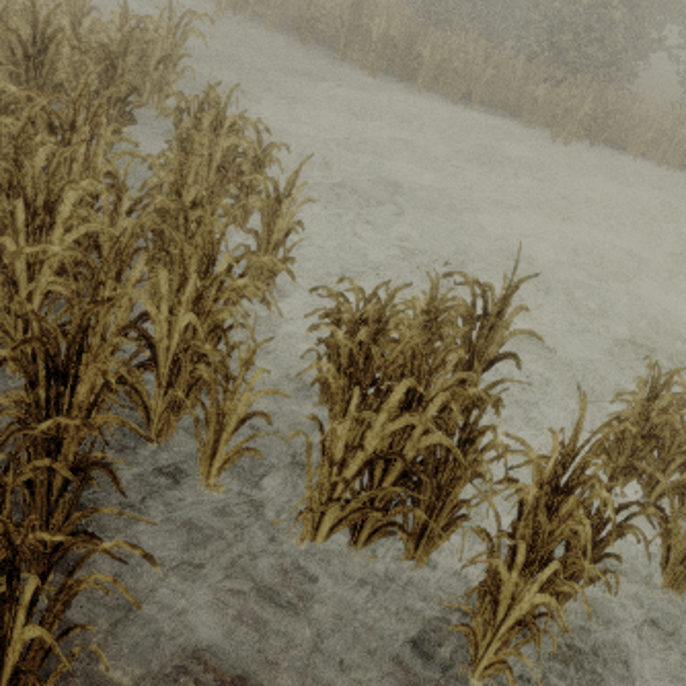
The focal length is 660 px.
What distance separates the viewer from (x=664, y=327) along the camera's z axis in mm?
9313

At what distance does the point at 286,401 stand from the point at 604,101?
16027mm

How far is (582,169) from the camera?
15.9 metres

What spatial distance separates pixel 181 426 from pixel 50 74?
4.25 metres

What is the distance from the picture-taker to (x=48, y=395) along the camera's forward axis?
3.55 metres

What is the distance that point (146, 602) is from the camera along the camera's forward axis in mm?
4243

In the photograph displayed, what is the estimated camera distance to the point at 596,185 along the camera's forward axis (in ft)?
49.3

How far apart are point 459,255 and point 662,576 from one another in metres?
5.43

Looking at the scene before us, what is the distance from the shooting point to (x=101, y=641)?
4012mm

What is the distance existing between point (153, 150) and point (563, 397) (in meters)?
6.50

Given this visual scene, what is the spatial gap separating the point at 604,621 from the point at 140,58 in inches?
369

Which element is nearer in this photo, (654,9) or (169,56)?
(169,56)

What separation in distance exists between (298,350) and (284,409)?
89cm

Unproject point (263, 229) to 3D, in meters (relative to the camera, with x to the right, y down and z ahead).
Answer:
(-0.72, -1.13, 6.49)

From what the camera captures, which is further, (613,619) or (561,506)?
(613,619)

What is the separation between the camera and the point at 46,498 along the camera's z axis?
3.77 m

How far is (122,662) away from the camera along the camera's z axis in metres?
3.95

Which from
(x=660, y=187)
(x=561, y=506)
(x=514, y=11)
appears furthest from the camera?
(x=514, y=11)

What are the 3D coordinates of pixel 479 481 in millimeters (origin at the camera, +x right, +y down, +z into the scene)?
(1199, 1160, 5701)

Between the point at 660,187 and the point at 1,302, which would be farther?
the point at 660,187

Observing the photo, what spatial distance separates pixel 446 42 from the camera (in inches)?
716

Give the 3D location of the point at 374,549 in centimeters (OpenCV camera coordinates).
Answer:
(27, 142, 490)

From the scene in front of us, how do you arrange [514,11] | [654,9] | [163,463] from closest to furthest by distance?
[163,463] → [654,9] → [514,11]
